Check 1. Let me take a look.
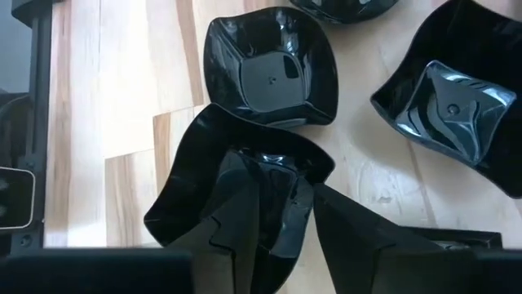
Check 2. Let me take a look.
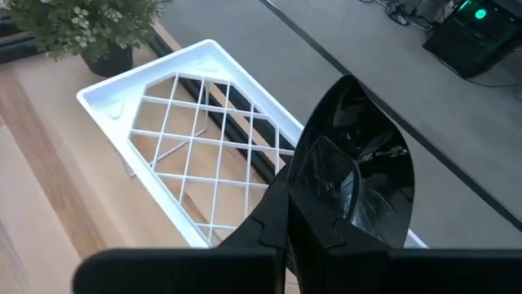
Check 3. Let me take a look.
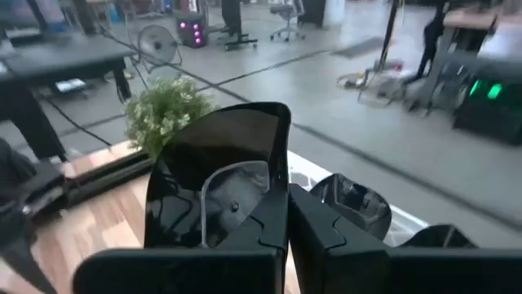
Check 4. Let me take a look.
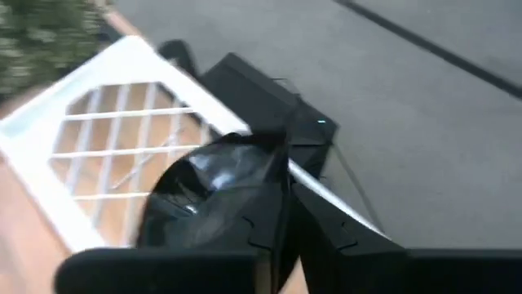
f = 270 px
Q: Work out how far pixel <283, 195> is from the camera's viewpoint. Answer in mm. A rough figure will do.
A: It's about 95 millimetres away.
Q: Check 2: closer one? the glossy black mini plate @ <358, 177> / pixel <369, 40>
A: the glossy black mini plate @ <358, 177>
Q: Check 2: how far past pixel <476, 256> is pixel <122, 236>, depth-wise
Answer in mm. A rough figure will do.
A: Around 270 millimetres, I think.
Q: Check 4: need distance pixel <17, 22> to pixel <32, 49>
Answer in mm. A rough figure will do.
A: I'd say 26 millimetres.
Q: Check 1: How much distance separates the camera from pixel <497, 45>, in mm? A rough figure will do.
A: Pixel <497, 45> sits about 146 millimetres away.
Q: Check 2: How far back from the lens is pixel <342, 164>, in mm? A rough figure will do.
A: The camera is 138 millimetres from pixel <342, 164>.
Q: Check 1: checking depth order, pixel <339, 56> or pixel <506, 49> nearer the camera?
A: Pixel <506, 49> is in front.
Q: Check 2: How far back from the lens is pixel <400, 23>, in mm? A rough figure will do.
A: Its depth is about 2403 millimetres.
